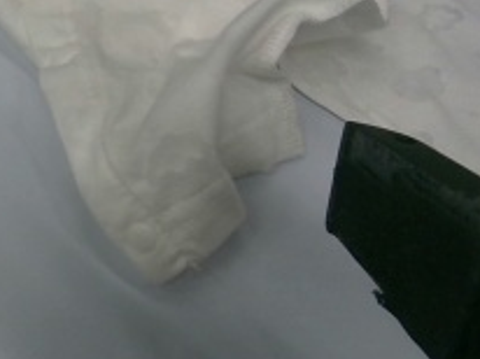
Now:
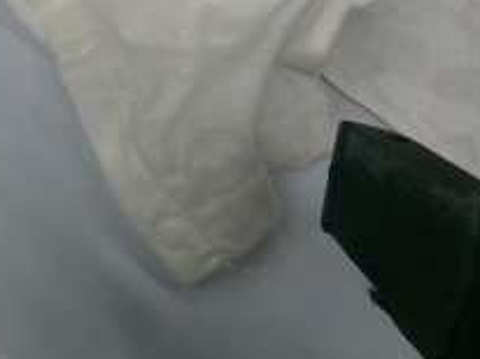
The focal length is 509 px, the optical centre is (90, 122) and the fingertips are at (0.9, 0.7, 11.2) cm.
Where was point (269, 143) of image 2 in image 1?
[234, 148]
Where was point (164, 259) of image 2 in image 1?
[133, 262]
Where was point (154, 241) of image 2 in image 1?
[123, 244]
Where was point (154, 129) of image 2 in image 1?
[123, 136]
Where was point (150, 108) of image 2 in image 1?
[121, 117]
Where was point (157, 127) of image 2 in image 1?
[125, 134]
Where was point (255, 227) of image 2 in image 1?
[218, 229]
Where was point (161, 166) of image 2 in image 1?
[128, 173]
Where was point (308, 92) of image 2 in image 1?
[275, 99]
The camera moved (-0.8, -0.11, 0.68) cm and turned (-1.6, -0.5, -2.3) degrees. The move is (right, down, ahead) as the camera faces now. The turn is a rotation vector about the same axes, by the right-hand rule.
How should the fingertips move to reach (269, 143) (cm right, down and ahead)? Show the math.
Same point in image 1: (234, 148)
Lens distortion: small
Without the rotation = (234, 148) rotated by (1.6, 0.5, 2.3) degrees = (238, 140)
Parallax in x = 238 - 269 = -31 px
Pixels from centre = 238 - 90 = 148 px
Depth = (focal length * move right - pixels from centre * move ahead) / parallax = (509 * (-0.8) - 148 * 0.68) / (-31) = (-407.2 - 100.64) / (-31) = -507.84 / (-31) = 16.4 cm
Right of the camera = (x - centre x) * depth / focal length = (269 - 90) * 16.4 / 509 = 5.8 cm
Down from the camera = (y - centre y) * depth / focal length = (143 - 122) * 16.4 / 509 = 0.7 cm
From the fingertips = (right, down, depth) - fingertips = (5.8, 0.7, 16.4) - (0.9, 0.7, 11.2) = (4.9, 0.0, 5.2) cm
Between the fingers? no
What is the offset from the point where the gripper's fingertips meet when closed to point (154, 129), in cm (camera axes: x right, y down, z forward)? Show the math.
Same point in image 1: (123, 136)
Lens distortion: small
Without the rotation = (123, 136) rotated by (1.6, 0.5, 2.3) degrees = (127, 123)
Parallax in x = 127 - 154 = -27 px
Pixels from centre = 127 - 90 = 37 px
Depth = (focal length * move right - pixels from centre * move ahead) / parallax = (509 * (-0.8) - 37 * 0.68) / (-27) = (-407.2 - 25.16) / (-27) = -432.36 / (-27) = 16.0 cm
Right of the camera = (x - centre x) * depth / focal length = (154 - 90) * 16.0 / 509 = 2.0 cm
Down from the camera = (y - centre y) * depth / focal length = (129 - 122) * 16.0 / 509 = 0.2 cm
From the fingertips = (right, down, depth) - fingertips = (2.0, 0.2, 16.0) - (0.9, 0.7, 11.2) = (1.1, -0.5, 4.8) cm
Between the fingers? no
